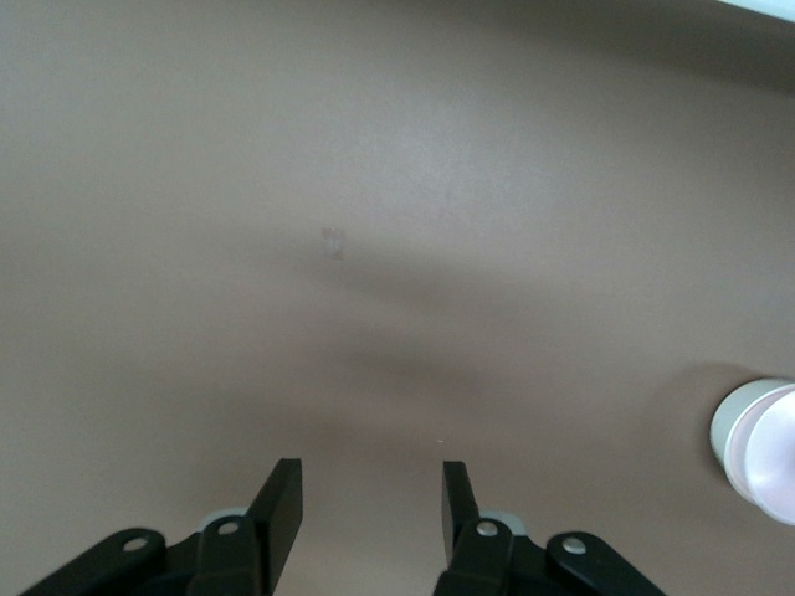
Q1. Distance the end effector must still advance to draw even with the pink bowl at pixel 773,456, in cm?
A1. 25.4 cm.

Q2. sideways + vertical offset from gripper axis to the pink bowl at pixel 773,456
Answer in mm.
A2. 341 mm right, then 97 mm down.

